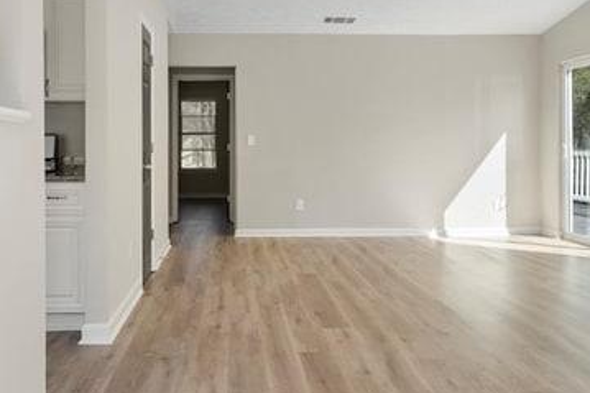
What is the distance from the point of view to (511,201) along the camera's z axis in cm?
624

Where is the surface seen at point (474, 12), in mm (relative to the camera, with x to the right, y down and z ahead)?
(1909, -1991, 5455)

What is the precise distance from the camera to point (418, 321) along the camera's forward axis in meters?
3.19

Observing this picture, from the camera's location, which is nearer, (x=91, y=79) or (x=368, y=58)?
(x=91, y=79)

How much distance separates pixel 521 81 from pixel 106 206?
523cm

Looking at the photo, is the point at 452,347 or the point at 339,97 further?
the point at 339,97

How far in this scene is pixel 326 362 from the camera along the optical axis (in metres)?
2.56

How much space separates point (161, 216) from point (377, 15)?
3109 millimetres

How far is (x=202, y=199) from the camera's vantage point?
32.9 feet

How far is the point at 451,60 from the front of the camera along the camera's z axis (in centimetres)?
598

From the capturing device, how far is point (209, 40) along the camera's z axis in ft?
18.5

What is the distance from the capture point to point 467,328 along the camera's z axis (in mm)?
3105

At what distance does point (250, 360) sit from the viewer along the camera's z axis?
99.9 inches

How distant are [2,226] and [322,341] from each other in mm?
1829

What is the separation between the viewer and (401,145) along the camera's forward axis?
5.98 m

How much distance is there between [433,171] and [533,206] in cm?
129

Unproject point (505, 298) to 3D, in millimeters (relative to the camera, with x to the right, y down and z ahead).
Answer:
(1427, 681, 3705)

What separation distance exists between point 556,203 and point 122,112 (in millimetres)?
5075

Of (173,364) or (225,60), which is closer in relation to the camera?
(173,364)

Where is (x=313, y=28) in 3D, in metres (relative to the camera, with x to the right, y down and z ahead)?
(0.20, -1.91, 5.61)

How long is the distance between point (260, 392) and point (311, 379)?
26 cm
